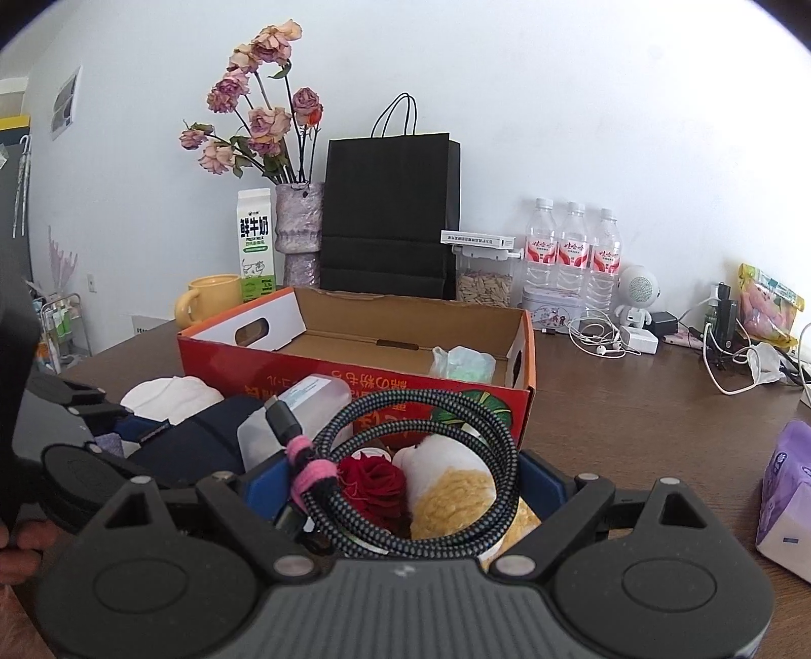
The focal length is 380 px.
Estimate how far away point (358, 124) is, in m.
0.70
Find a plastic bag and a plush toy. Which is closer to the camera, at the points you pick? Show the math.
Plastic bag: pixel (466, 364), depth: about 33.0 cm
Plush toy: pixel (449, 483), depth: about 18.3 cm
Compare the depths: 18.3 < 33.0
Answer: plush toy
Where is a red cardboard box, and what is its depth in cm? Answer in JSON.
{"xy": [378, 339], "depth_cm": 51.5}
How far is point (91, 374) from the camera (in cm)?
39.4
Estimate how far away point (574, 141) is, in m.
0.58
